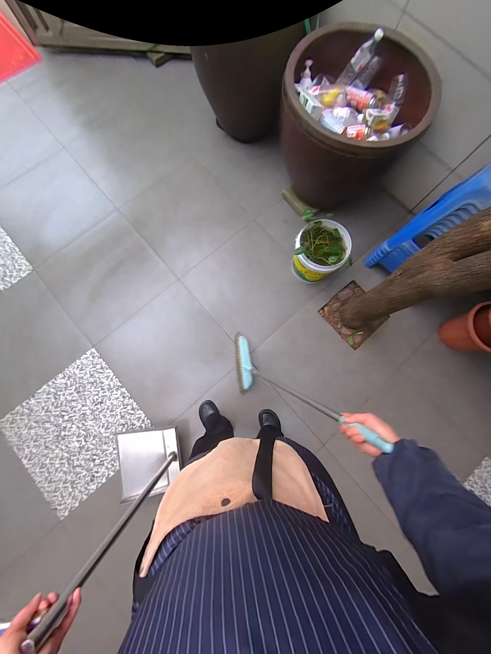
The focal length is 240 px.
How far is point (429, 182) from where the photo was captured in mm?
1274

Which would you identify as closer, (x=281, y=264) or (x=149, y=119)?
(x=281, y=264)

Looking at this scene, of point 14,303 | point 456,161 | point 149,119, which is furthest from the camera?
point 149,119

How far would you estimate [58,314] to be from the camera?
127.6cm

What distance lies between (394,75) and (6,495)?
2.695m

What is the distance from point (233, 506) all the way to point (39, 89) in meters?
2.583

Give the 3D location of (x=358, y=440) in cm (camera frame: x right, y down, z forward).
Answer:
(22.7, 22.7, 47.2)

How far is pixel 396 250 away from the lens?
1159mm

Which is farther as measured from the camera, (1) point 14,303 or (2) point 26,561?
(1) point 14,303

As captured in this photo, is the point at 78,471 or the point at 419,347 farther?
the point at 419,347

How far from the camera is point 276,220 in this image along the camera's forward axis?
1.405 m

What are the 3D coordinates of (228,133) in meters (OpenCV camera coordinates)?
(-0.109, -1.204, 1.467)

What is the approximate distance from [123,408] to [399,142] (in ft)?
5.420

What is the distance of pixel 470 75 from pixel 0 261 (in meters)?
2.493

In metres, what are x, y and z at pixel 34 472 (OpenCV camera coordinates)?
(-1.014, 0.699, 1.131)

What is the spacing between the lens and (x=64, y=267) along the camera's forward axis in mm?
1337

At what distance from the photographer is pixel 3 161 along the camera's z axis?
1.462m

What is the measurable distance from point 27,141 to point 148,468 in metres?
2.116

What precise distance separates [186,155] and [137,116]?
428 millimetres

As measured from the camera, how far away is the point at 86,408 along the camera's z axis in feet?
3.950

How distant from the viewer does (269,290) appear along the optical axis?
4.349 ft

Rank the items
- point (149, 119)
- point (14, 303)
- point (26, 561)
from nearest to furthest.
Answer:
point (26, 561) → point (14, 303) → point (149, 119)

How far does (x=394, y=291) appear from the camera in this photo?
82.1 cm
